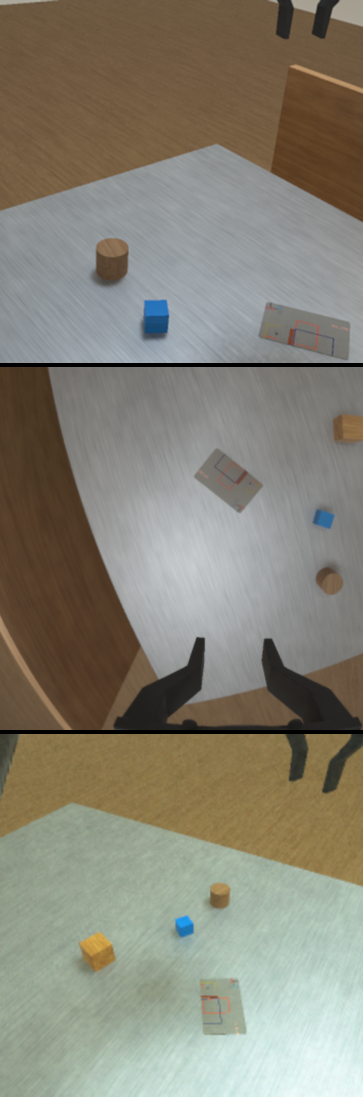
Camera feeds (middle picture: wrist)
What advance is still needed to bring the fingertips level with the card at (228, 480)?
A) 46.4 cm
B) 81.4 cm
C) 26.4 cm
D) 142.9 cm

C

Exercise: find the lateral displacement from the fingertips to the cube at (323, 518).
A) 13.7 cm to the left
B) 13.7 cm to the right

B

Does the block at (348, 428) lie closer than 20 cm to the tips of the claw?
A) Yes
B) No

B

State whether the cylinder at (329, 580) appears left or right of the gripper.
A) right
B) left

A

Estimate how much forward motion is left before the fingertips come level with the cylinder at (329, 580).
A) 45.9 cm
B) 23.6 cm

B

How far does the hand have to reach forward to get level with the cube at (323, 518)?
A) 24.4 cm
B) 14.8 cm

A

